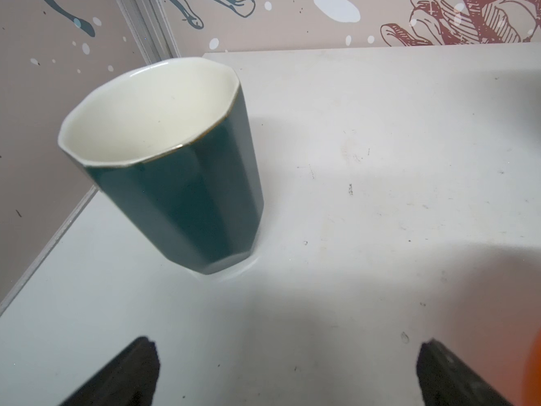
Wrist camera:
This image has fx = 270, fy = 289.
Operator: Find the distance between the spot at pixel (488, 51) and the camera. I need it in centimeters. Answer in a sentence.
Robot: From where the picture was taken, the spot at pixel (488, 51) is about 32.0 centimeters away.
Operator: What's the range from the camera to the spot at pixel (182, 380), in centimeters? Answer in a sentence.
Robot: The camera sees the spot at pixel (182, 380) at a depth of 16.3 centimeters.
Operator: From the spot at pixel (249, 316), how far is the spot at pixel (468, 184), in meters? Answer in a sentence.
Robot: The distance from the spot at pixel (249, 316) to the spot at pixel (468, 184) is 0.192 meters.
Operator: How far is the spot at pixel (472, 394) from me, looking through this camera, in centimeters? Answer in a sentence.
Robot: Looking through the camera, the spot at pixel (472, 394) is about 6.8 centimeters away.
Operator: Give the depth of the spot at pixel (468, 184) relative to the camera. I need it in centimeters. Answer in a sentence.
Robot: The spot at pixel (468, 184) sits 20.8 centimeters from the camera.
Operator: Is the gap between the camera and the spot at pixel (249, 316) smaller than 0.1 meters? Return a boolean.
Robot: False
